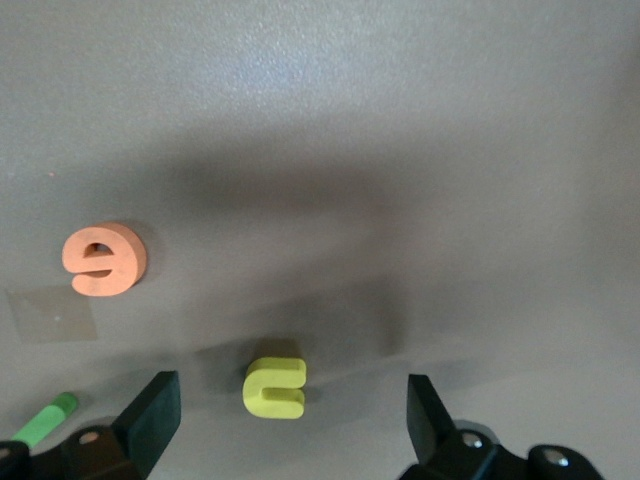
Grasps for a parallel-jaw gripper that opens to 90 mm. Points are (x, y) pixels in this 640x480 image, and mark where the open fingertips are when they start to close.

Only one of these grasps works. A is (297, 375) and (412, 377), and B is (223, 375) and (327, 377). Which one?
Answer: B

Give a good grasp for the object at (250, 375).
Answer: [[217, 382], [332, 384]]

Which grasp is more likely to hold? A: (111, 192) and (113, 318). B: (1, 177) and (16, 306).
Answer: A

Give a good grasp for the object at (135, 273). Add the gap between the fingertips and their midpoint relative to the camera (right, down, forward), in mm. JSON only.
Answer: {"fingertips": [[63, 199], [152, 307]], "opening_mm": 48, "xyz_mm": [-76, 5, 138]}

